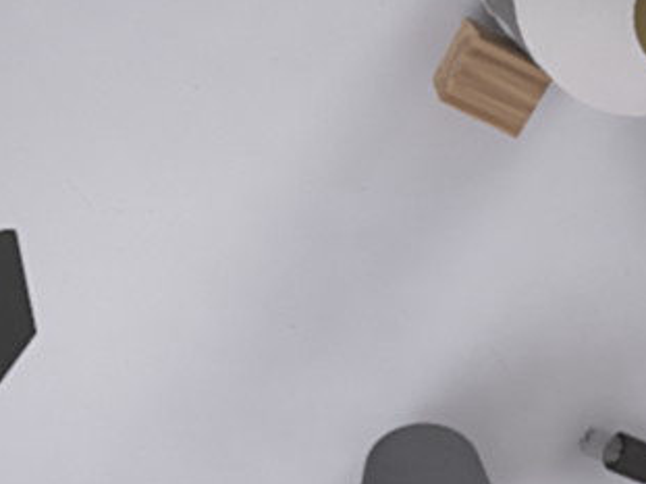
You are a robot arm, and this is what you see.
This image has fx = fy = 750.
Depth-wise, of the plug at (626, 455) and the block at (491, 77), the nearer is the block.
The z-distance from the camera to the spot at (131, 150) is 0.300 m.
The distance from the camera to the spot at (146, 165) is 0.302 m.
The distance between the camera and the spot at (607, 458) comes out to 0.341 m.
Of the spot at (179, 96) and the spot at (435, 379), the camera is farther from the spot at (435, 379).
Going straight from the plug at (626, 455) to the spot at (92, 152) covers 0.264 m.
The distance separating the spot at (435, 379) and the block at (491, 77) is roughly 0.150 m.
